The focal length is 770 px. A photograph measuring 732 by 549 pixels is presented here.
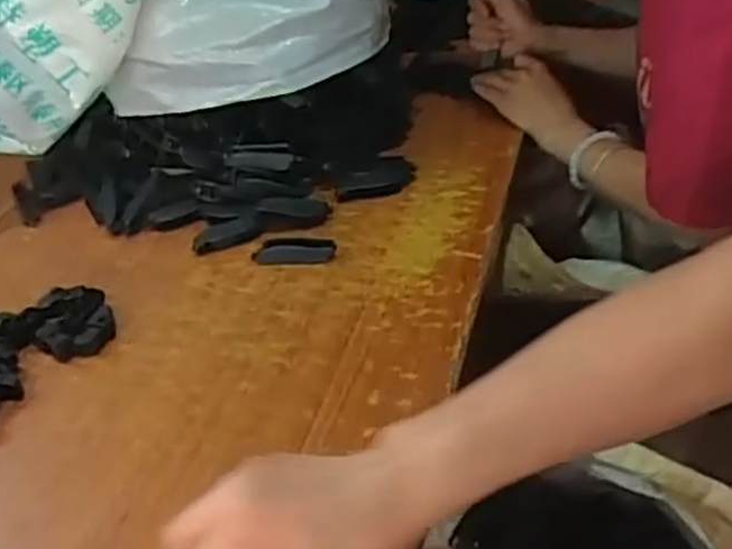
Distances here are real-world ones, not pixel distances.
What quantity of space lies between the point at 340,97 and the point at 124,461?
1.399 feet

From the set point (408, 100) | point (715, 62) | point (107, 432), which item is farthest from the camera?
point (408, 100)

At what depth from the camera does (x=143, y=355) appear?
1.976ft

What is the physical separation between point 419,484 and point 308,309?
11.29 inches

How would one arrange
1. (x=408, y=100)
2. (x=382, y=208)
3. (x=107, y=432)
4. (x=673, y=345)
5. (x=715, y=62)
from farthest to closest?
1. (x=408, y=100)
2. (x=382, y=208)
3. (x=715, y=62)
4. (x=107, y=432)
5. (x=673, y=345)

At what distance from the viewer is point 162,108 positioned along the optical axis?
0.76 m

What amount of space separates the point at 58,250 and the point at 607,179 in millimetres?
530

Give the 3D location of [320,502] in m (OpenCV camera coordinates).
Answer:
(-0.022, 0.107, 0.365)

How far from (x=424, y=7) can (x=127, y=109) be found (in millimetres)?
595

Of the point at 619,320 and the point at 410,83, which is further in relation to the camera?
the point at 410,83

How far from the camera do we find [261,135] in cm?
75.4

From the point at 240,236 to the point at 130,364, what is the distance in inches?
6.73

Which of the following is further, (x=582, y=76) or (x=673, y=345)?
(x=582, y=76)

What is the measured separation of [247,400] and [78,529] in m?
0.14

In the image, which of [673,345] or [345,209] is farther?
[345,209]

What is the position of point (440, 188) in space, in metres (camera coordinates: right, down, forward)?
(0.074, -0.086, 0.766)

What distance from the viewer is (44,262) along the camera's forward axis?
2.302 feet

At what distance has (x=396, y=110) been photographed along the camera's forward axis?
0.86m

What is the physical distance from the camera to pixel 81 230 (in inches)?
29.27

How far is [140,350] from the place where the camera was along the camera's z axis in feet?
1.99

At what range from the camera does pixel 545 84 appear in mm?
821

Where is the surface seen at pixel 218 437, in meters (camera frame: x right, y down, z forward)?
(-0.102, 0.112, 0.529)

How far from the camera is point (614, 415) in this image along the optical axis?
38.3 centimetres
